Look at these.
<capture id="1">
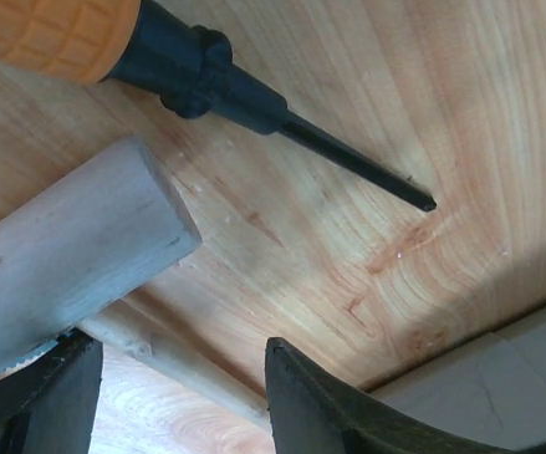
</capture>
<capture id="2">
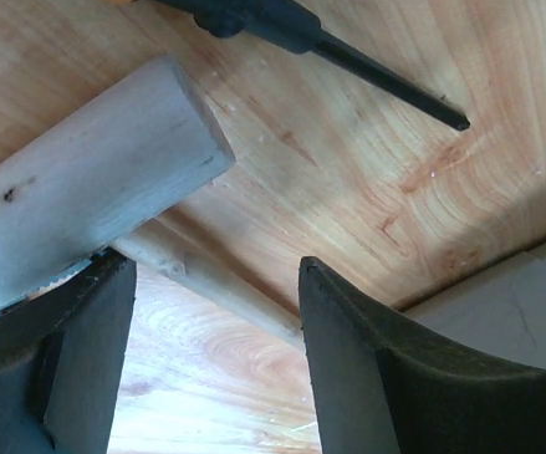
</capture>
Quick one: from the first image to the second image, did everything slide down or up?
up
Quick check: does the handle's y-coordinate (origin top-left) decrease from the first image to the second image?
yes
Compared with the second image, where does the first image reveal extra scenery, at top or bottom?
top
